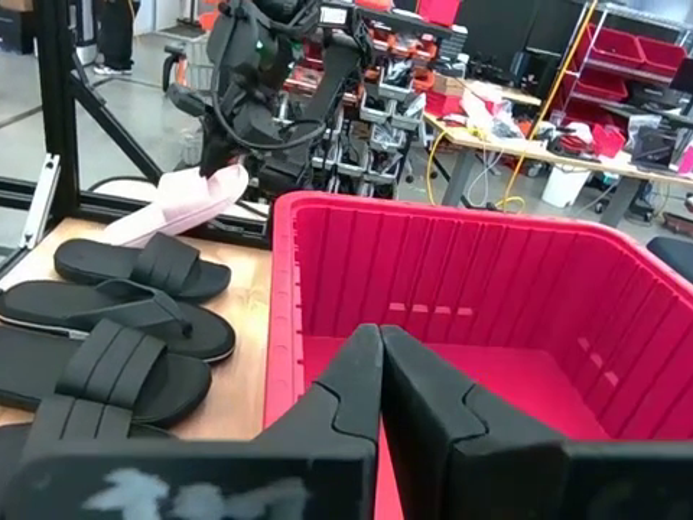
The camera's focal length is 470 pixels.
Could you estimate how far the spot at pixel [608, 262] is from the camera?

23.2 in

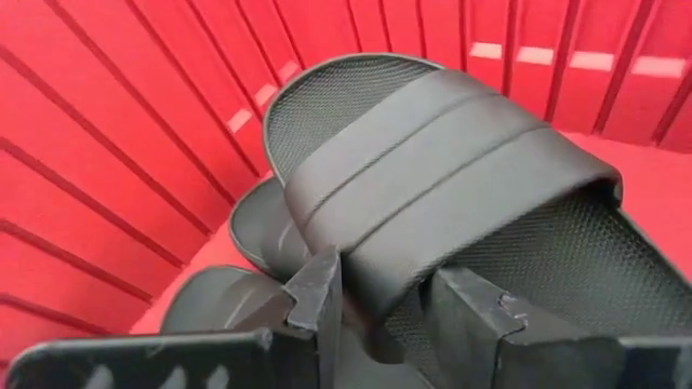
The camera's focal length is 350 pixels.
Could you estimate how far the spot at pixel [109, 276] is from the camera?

9.0 in

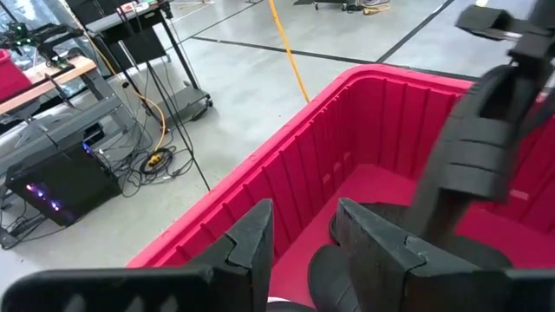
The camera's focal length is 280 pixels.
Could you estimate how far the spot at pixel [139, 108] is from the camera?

108.1 in

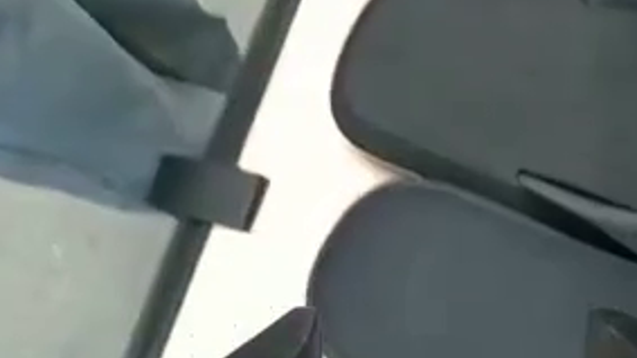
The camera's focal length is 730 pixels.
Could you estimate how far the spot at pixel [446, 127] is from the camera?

9.9 in

